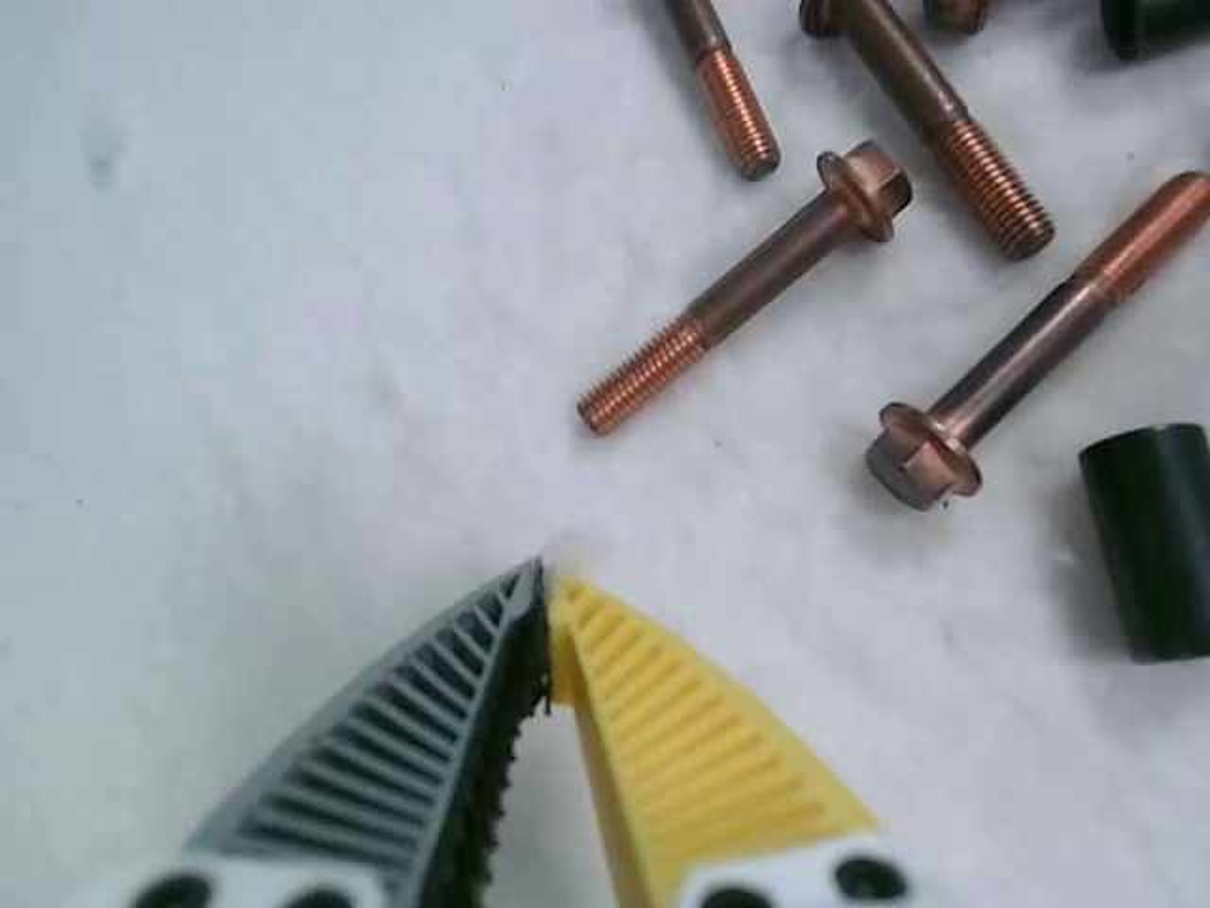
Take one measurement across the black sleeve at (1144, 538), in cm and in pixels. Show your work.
Actual size: about 3.4 cm
Edges: (1144, 428), (1144, 661)
Size in the image = 661 - 428 = 233 px
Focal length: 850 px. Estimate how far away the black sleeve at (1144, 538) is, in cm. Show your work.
Distance from the camera = focal length * actual size / size in the image = 850 * 3.4 / 233 = 12.4 cm
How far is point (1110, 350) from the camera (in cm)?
14.2
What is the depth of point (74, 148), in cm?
22.0
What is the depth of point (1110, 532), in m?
0.128
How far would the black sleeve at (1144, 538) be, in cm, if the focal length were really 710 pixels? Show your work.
Distance from the camera = focal length * actual size / size in the image = 710 * 3.4 / 233 = 10.4 cm
